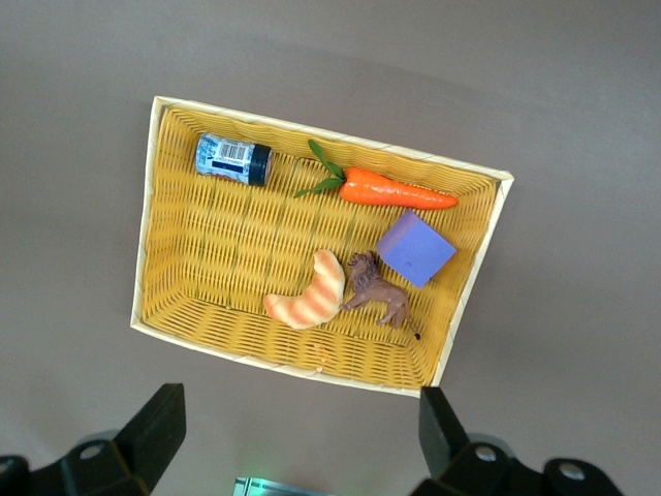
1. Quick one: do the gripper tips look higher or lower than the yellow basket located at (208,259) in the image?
The gripper tips are lower in the image.
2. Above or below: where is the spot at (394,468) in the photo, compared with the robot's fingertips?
The spot at (394,468) appears below the robot's fingertips in the photo.
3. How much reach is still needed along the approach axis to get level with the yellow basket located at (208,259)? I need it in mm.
About 365 mm.
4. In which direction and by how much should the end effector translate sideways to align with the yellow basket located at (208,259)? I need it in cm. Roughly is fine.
Roughly 15 cm left for the yellow basket located at (208,259).
